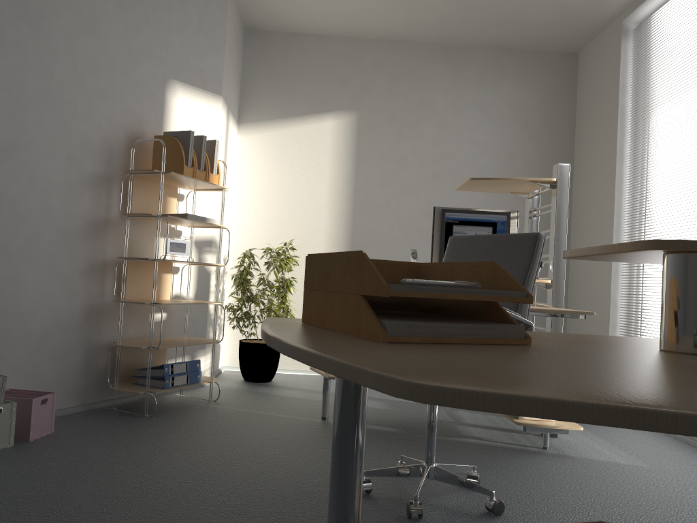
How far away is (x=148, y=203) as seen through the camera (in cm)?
375

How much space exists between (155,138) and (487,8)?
9.01 ft

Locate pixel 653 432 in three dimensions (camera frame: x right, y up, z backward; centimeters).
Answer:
(186, -105, -370)

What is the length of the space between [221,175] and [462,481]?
316cm

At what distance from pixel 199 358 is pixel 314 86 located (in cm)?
256

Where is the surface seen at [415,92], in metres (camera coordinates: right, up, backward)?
(0.60, 1.50, -5.36)

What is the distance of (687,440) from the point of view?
3466 mm

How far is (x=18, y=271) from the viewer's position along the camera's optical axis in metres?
3.04

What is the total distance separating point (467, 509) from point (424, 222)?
335 centimetres

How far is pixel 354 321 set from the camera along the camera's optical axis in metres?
0.82

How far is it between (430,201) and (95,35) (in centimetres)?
298

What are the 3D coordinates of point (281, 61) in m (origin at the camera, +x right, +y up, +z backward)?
(-0.59, 1.76, -5.33)

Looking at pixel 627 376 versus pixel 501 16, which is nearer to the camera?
pixel 627 376

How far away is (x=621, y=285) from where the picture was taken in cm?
452

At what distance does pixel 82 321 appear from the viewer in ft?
11.2

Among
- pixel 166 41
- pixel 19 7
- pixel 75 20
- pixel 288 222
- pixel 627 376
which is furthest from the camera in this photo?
pixel 288 222

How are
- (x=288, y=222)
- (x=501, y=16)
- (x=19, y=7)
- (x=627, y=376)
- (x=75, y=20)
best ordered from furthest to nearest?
(x=288, y=222)
(x=501, y=16)
(x=75, y=20)
(x=19, y=7)
(x=627, y=376)

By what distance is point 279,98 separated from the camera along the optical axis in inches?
209

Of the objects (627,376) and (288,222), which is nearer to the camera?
(627,376)

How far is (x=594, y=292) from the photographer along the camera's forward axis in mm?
4827

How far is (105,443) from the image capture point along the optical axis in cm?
279

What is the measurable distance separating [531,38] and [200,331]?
12.0 feet

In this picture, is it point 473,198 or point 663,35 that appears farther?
point 473,198
